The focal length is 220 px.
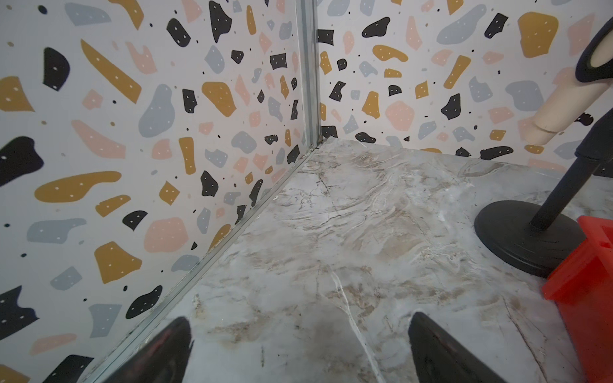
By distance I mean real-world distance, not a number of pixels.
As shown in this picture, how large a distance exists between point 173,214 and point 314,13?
436mm

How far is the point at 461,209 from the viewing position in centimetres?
34.4

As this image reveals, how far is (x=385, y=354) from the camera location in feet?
0.675

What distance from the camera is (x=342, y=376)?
194 mm

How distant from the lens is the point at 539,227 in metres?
0.274

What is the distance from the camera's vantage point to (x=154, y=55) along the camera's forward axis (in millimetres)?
257

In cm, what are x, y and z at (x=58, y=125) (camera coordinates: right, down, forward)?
(-22.8, -5.6, 19.8)

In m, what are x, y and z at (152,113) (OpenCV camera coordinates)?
(-0.186, -0.087, 0.265)

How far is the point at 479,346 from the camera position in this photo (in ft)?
0.674

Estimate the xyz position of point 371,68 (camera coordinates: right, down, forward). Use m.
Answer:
(0.130, -0.230, 0.468)

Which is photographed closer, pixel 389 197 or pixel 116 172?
pixel 116 172

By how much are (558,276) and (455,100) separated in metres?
0.317

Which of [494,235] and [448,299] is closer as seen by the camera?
[448,299]

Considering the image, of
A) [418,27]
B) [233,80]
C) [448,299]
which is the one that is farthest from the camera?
[418,27]

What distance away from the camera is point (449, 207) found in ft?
1.146

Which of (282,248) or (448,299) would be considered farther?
(282,248)

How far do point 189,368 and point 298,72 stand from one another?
20.24 inches

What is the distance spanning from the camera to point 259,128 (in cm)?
43.5

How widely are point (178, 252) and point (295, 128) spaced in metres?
0.353

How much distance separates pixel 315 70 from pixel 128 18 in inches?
13.78

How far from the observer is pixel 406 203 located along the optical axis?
0.362m

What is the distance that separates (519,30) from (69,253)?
25.27 inches

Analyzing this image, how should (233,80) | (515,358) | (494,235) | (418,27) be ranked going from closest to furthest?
(515,358) → (494,235) → (233,80) → (418,27)
